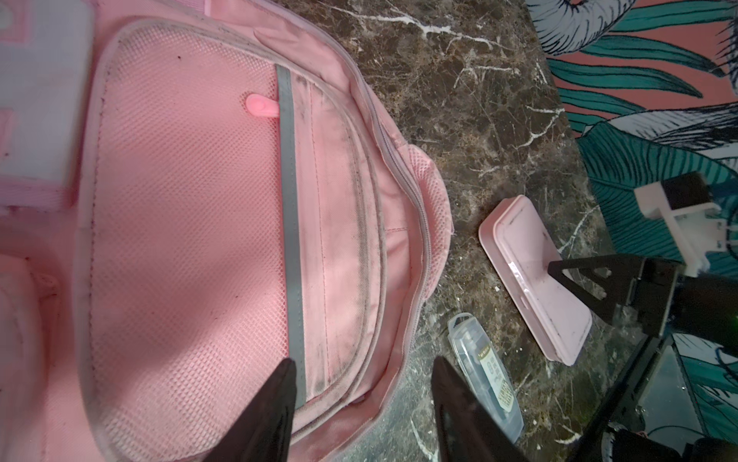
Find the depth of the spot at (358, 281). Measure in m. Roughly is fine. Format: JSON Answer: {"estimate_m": 0.18}
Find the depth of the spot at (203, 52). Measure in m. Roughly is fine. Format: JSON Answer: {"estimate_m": 0.16}
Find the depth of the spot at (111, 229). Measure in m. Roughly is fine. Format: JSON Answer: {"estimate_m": 0.12}
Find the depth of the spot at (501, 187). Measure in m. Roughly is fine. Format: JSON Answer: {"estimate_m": 0.37}
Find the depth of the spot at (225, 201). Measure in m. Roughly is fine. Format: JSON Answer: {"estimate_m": 0.15}
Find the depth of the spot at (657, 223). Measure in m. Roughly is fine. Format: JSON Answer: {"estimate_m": 0.48}
